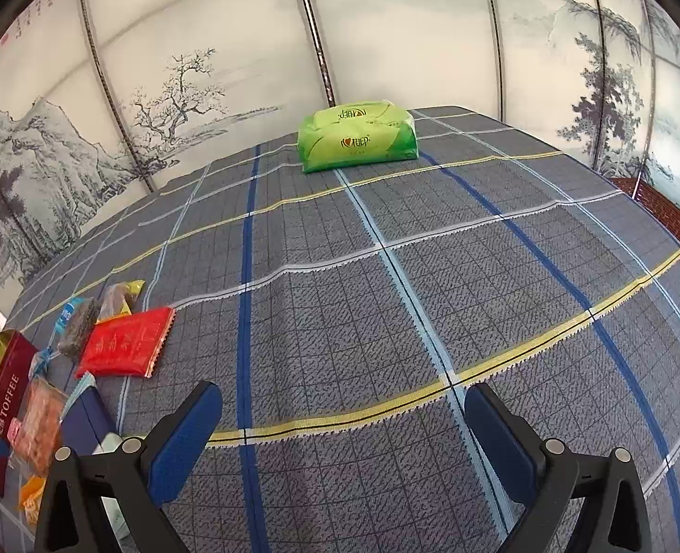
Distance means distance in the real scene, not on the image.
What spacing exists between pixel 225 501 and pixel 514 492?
122 millimetres

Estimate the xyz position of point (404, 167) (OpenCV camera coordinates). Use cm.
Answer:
(7.0, -12.1, 29.7)

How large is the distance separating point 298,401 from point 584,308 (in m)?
0.179

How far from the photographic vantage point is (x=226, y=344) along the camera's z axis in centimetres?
16.7

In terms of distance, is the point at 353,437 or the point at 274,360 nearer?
the point at 353,437

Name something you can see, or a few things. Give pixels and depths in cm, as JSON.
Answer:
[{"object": "green tissue pack", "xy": [358, 135], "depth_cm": 29.2}, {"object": "plaid tablecloth", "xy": [388, 310], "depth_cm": 16.3}]

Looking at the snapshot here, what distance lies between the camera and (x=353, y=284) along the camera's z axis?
183mm

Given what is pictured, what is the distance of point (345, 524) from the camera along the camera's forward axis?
0.276 feet

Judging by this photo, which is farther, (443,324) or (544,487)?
(443,324)

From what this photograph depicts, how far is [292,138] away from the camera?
1.575 ft

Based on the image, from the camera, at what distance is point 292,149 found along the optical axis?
1.384ft

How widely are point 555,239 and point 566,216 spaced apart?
4.6cm

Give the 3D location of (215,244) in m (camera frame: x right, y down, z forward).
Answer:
(-0.120, -0.032, 0.258)

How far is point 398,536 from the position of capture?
0.076 m

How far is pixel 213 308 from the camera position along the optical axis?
19.3 cm

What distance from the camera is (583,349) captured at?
0.370 ft

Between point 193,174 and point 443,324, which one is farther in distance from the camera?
point 193,174

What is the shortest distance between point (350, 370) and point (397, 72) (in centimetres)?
69.2
